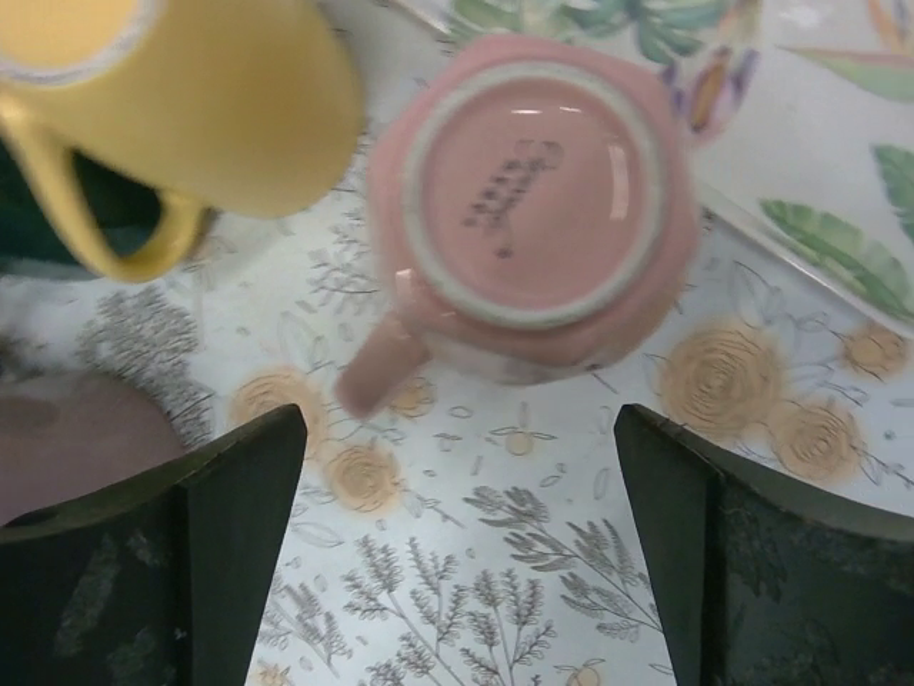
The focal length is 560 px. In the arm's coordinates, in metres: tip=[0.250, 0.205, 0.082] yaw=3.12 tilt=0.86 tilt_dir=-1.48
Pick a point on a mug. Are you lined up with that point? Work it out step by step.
Mug: pixel (534, 207)
Going straight down, the gripper lands at: (479, 396)
Error right in the picture ≈ 0.021 m
Error up in the picture ≈ 0.045 m
Picture right, in the arm's axes = (cos(yaw), sin(yaw)) = (cos(3.12), sin(3.12)) = (-1.000, 0.022)
Picture up, in the arm's axes = (-sin(yaw), cos(yaw)) = (-0.022, -1.000)
Move = error right * picture right + error up * picture up = 0.021 * (-1.000, 0.022) + 0.045 * (-0.022, -1.000) = (-0.022, -0.045) m
Target = tip + move = (0.250, 0.205) + (-0.022, -0.045) = (0.228, 0.160) m
Length of the move = sqrt((-0.022)^2 + (-0.045)^2) = 0.050 m
Lined up (within 0.02 m)? 0.050 >= 0.02, so no
